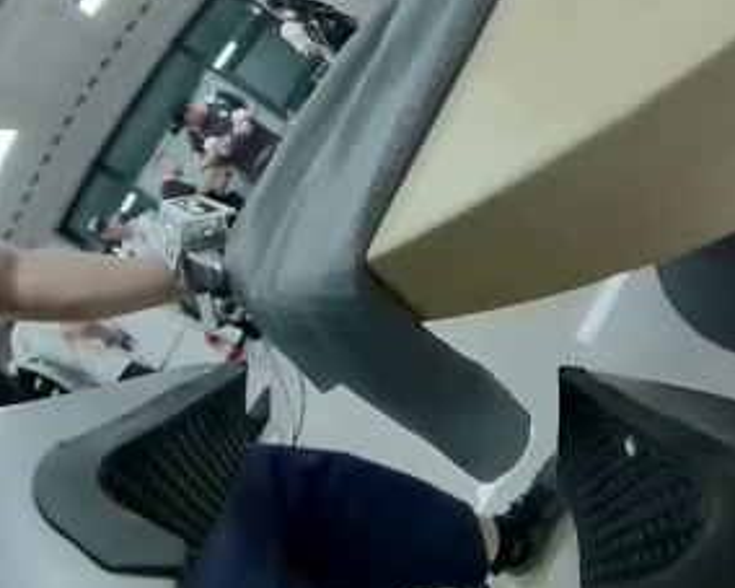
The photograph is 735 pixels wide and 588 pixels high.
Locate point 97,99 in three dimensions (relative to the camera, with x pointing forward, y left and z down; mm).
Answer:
(3393, 2960, -1892)

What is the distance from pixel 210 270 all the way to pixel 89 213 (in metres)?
4.879

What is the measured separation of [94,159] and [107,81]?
941mm

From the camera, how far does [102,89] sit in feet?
11.018

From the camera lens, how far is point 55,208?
3805 mm

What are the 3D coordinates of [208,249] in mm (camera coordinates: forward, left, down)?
(432, 181, -44)

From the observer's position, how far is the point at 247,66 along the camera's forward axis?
382.9cm

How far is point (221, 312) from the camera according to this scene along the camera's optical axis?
45.4 centimetres

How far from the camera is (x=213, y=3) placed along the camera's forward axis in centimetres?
351.0

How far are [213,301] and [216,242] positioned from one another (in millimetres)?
68

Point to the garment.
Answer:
(371, 148)

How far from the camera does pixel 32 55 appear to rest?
7.041ft

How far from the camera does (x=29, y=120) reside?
2.699 metres

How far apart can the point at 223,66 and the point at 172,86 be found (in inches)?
25.63

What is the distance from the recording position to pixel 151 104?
380.9 centimetres
